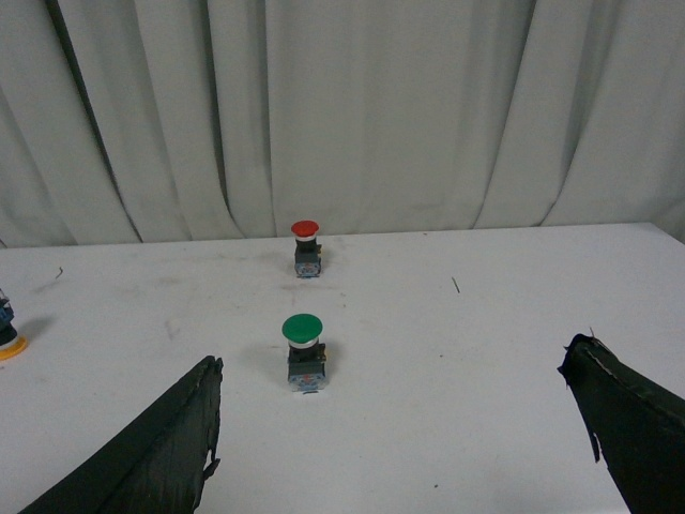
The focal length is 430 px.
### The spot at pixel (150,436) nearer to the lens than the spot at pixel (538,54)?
Yes.

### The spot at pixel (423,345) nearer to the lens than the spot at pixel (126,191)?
Yes.

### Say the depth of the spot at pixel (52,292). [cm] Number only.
60.8

